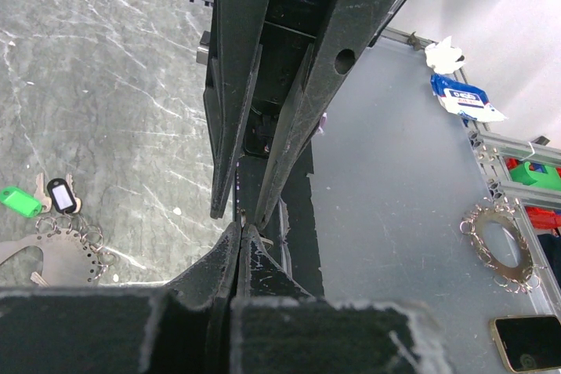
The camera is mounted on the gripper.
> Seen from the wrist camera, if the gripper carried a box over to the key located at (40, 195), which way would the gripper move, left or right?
left
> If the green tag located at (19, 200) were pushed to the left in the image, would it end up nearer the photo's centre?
no
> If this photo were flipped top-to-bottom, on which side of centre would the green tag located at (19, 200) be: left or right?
left
